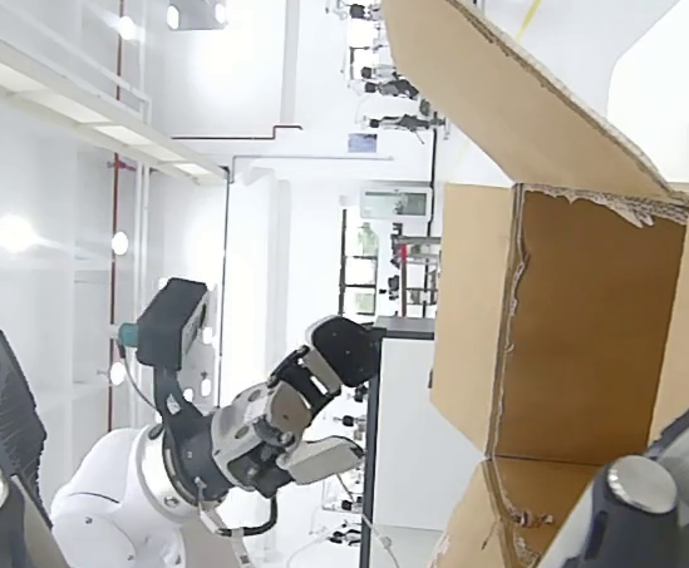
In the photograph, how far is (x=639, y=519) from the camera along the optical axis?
0.089m

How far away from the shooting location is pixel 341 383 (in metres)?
0.447

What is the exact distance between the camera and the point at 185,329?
1.267ft

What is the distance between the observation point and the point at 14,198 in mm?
4596

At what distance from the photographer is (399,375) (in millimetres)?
957

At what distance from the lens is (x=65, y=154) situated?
506.9 cm
